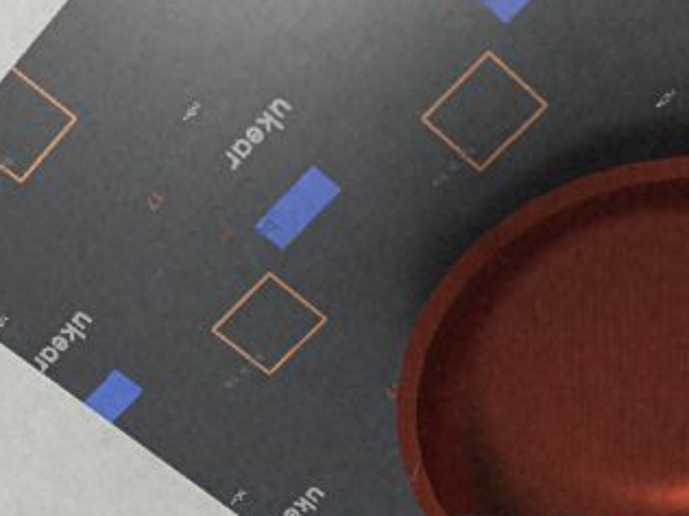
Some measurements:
What distance is point [295, 286] from the camera at? -> 189 mm
Taking depth into account, what's the distance between the book at [389, 116] and the bowl at [687, 384]? -> 65 mm
How far off is point [249, 151] from whoever took this picture? -> 179 mm
Tell me the distance from the camera to the bowl at [687, 384]. -> 187 mm
What's the distance between point [626, 399] and point [559, 373]? -> 12 mm
